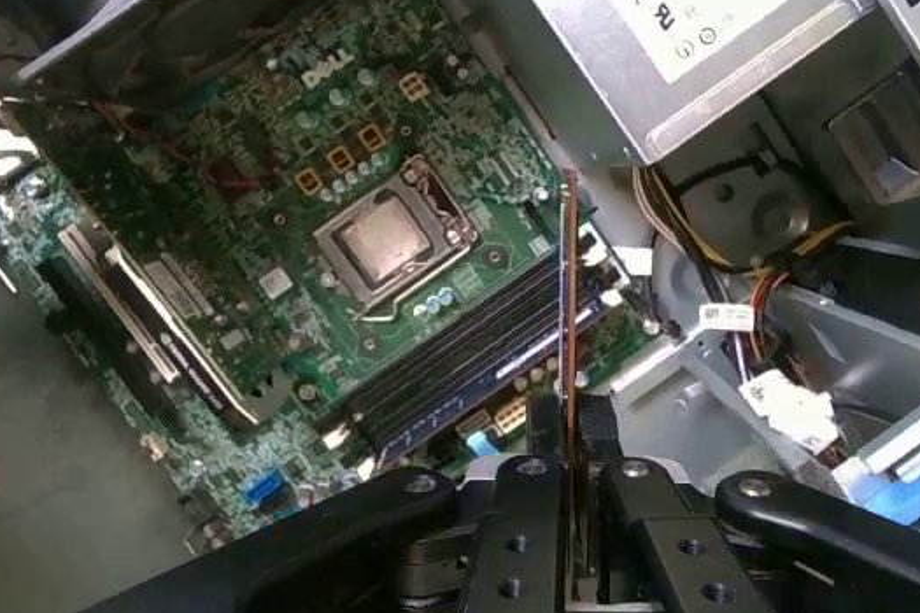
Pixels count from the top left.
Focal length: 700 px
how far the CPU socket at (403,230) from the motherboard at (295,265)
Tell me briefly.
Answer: Around 5.7 cm.
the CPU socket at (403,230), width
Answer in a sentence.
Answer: I'd say 6.7 cm.
